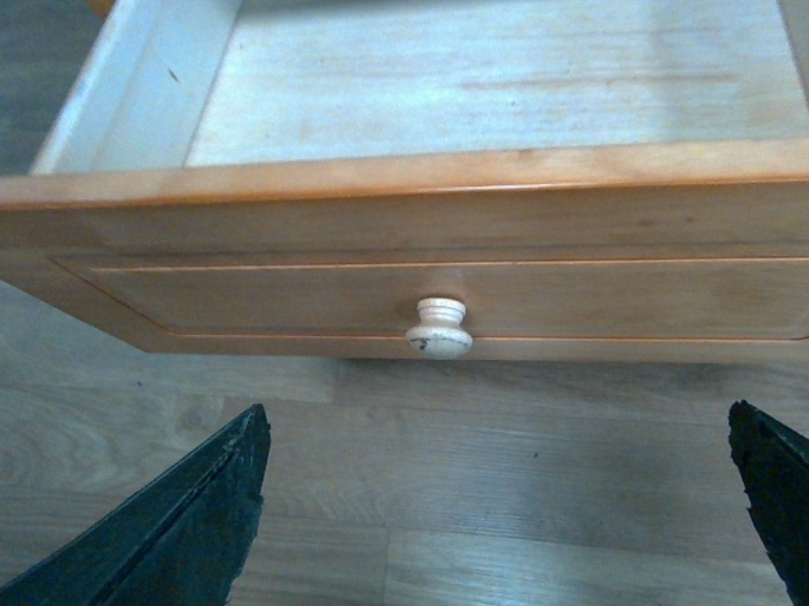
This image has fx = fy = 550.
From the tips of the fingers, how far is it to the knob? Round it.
Around 10 cm, I'd say.
